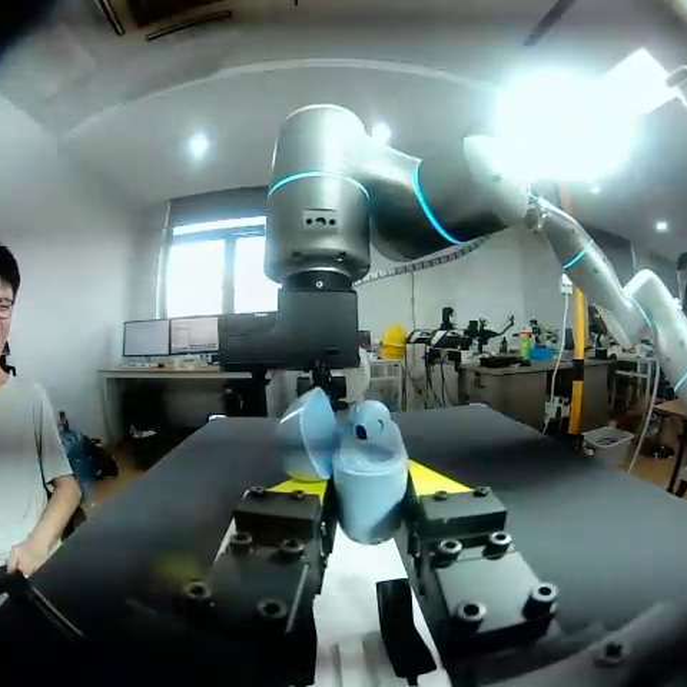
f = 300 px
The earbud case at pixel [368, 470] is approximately 2.5 cm in width.
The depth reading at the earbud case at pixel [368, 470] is 9.1 cm.
